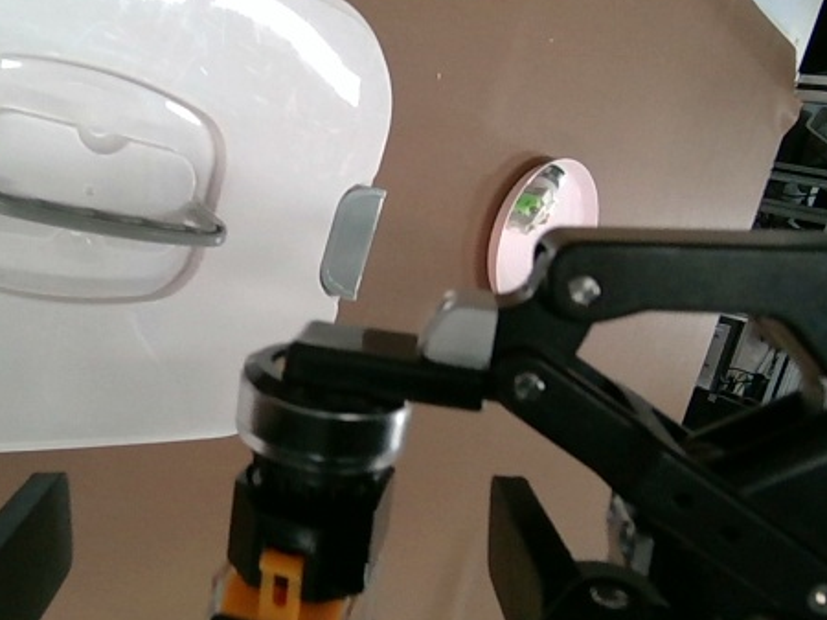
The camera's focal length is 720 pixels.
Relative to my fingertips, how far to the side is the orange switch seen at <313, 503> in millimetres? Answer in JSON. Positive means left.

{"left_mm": -8}

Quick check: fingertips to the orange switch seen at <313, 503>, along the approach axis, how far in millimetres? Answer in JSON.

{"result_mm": 10}

